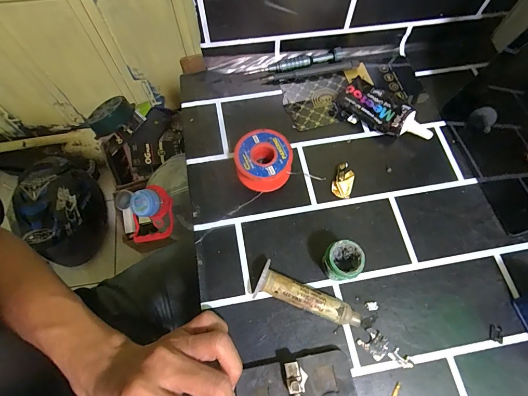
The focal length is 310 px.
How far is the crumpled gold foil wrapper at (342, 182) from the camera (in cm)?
30.4
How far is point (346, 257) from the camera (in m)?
0.245
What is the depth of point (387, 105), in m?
0.314
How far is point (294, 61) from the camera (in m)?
0.346
